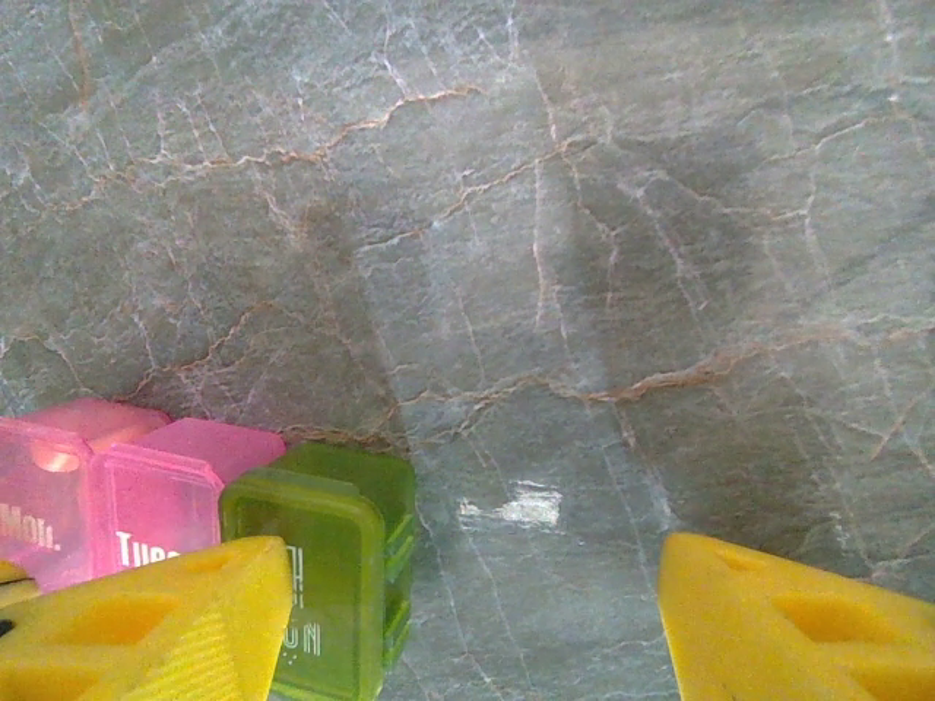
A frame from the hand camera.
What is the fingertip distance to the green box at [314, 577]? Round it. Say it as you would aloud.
three centimetres
